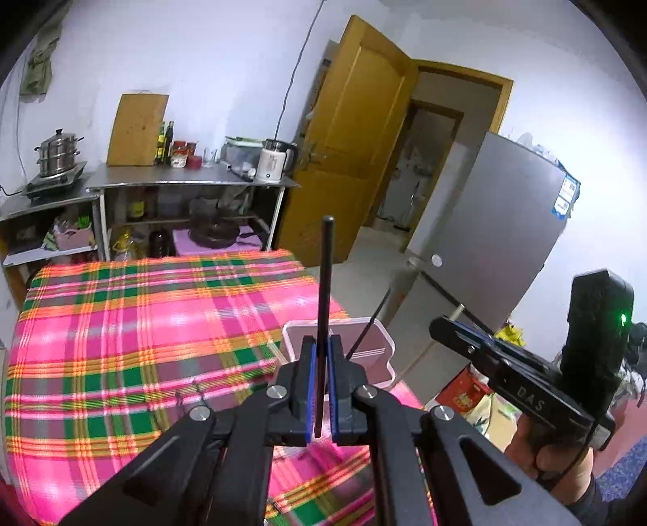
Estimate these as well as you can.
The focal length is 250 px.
[INFO] viewer distance to point (244, 388): 35.0 cm
[INFO] distance from point (422, 321) to point (261, 422): 125.5 cm
[INFO] point (261, 422) z-depth: 6.5 cm
[INFO] Distance (point (244, 388), point (147, 407)): 15.9 cm
